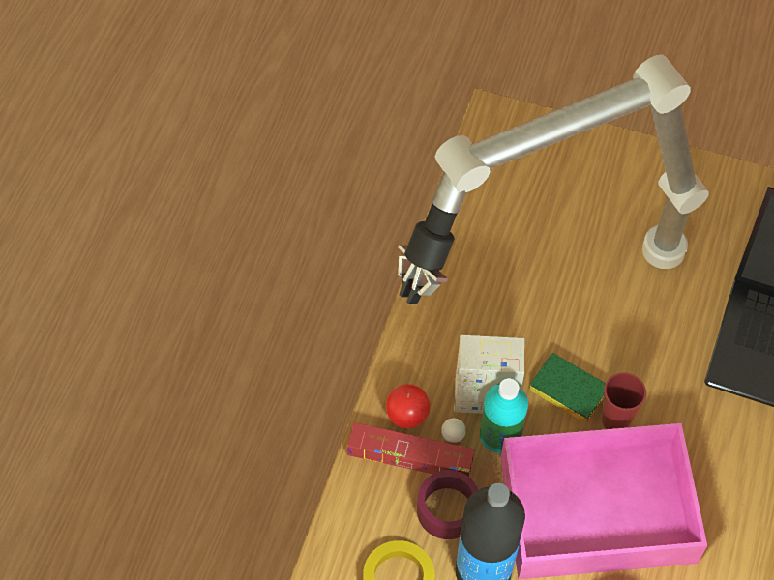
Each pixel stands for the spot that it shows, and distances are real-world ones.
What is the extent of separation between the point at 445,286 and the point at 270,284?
103.6 centimetres

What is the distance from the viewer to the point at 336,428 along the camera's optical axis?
3482 millimetres

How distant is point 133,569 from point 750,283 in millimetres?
1444

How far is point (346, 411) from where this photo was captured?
3.50 metres

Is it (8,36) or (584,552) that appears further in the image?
(8,36)

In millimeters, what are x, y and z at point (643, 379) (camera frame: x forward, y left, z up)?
(2615, -428, -149)

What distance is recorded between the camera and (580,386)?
2580 mm

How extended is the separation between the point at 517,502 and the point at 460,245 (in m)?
0.64

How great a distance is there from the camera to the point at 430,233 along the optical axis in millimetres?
2319

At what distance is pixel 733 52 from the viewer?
4035mm

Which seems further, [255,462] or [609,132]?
[255,462]

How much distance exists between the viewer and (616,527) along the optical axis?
2479 mm

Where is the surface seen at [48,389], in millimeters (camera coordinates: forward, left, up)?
(3521, 759, -223)

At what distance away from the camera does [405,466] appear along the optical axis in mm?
2521

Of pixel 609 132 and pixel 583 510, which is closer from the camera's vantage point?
pixel 583 510

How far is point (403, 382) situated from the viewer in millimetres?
2606

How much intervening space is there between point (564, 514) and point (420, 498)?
0.770 ft
